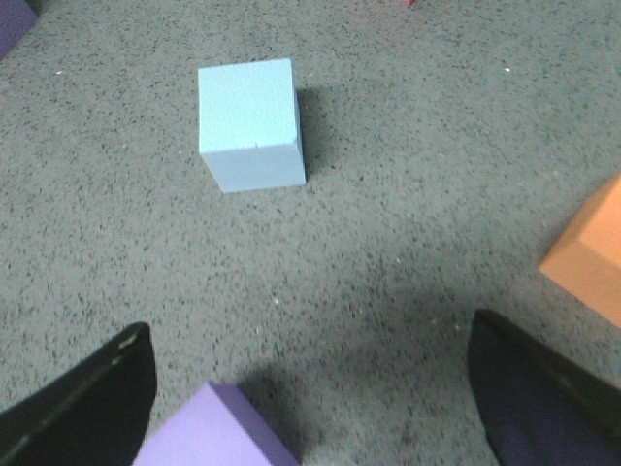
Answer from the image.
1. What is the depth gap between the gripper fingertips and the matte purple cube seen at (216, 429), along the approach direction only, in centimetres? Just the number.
8.2
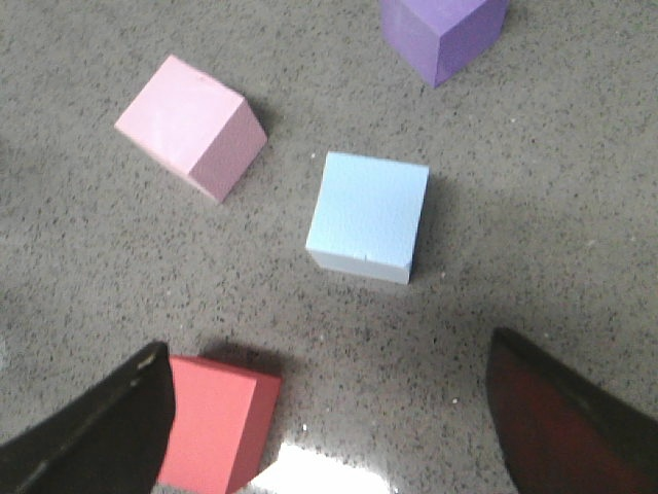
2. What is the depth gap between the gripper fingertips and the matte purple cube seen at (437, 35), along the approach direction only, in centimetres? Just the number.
23.3
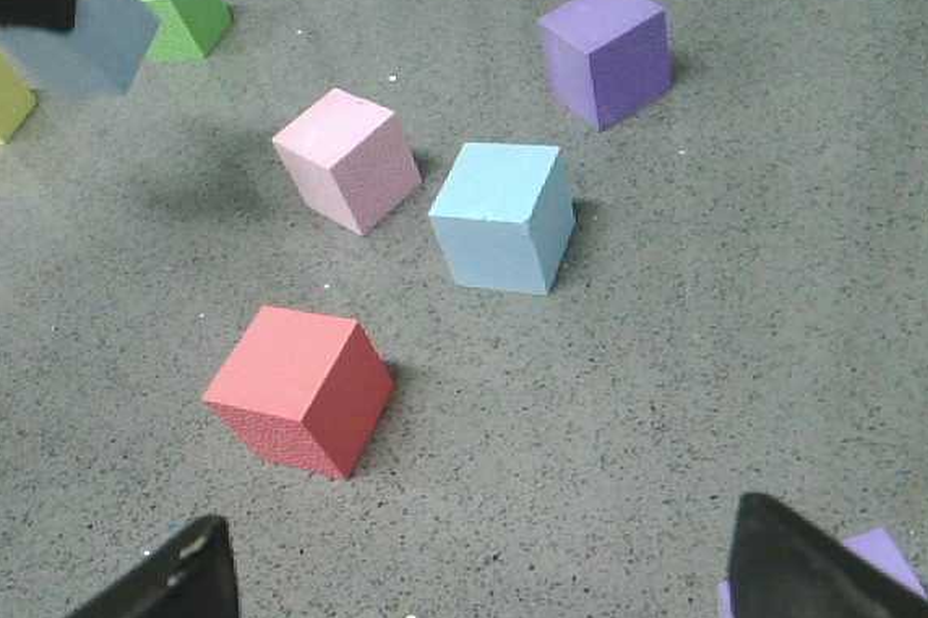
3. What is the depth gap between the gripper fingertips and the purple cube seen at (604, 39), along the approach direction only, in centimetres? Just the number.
43.5
